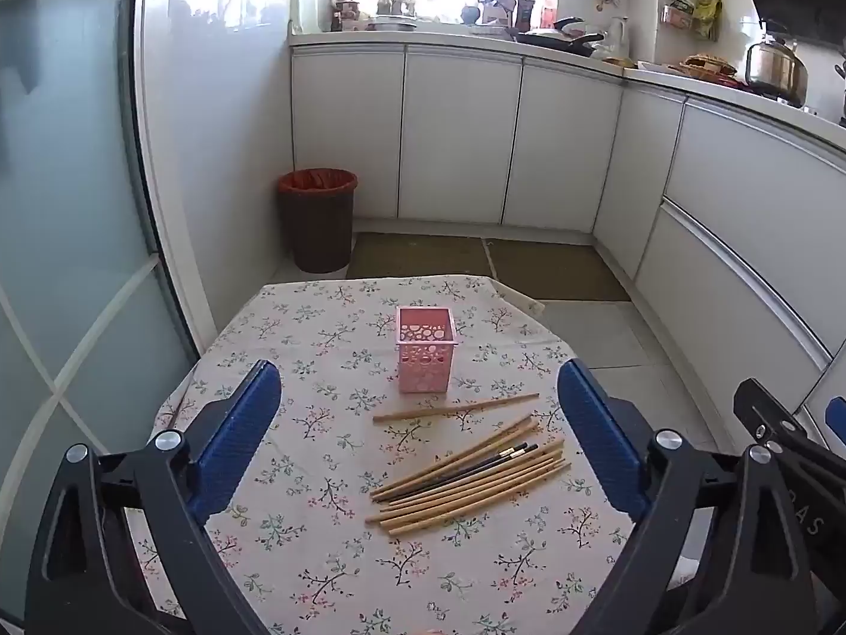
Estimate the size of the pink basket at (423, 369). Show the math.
True size ~ 11.8 cm
Edge pixels: (426, 307), (428, 392)
Size in pixels = sqrt((428 - 426)**2 + (392 - 307)**2) = 85 px
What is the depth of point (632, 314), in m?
1.09
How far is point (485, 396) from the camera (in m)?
0.49
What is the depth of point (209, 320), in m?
0.56
